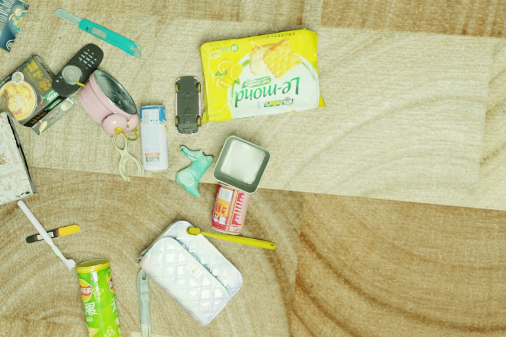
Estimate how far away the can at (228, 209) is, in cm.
111.7
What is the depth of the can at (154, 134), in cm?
113.2
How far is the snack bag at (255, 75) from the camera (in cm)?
109.5
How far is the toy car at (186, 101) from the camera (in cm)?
113.1
